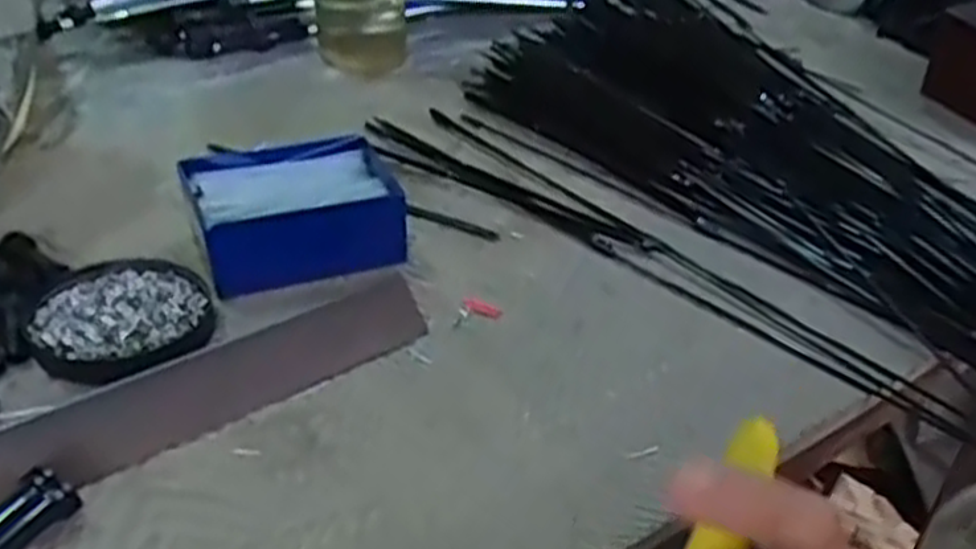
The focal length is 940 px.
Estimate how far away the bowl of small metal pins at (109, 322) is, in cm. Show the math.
Opposite edges: (30, 351), (206, 285)
Real size ≈ 9.6 cm
Apparent size = √((206 - 30)² + (351 - 285)²) = 188 px
Distance from the camera = focal length · real size / apparent size = 940 · 9.6 / 188 = 48.0 cm
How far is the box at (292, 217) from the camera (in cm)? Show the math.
Opposite edges: (197, 230), (402, 190)
Real size ≈ 12.4 cm
Apparent size = √((402 - 197)² + (230 - 190)²) = 209 px
Distance from the camera = focal length · real size / apparent size = 940 · 12.4 / 209 = 55.8 cm
